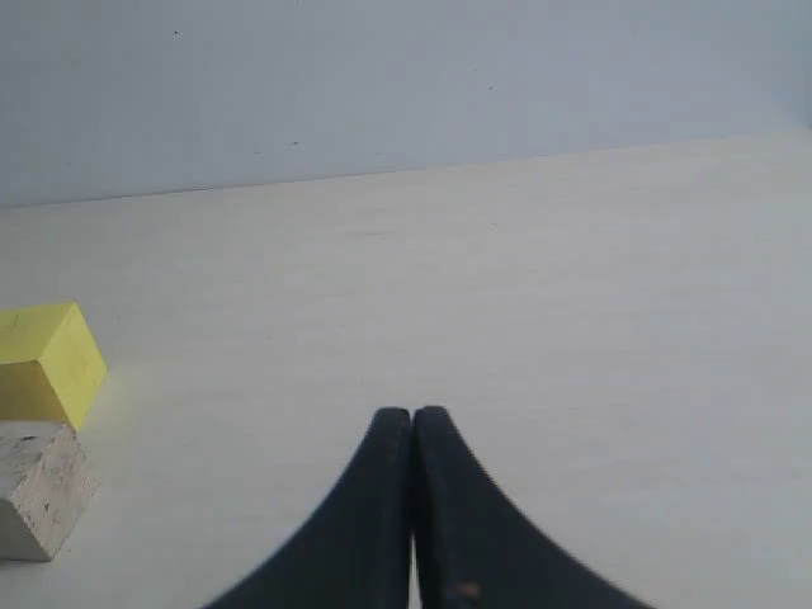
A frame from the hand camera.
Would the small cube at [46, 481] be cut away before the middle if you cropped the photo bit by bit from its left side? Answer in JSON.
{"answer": "yes"}
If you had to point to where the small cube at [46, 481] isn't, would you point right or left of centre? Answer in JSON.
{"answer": "right"}
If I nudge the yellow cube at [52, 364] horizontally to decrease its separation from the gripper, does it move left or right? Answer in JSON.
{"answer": "right"}
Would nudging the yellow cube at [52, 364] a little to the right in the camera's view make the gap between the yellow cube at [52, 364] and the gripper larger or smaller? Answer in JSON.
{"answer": "smaller"}
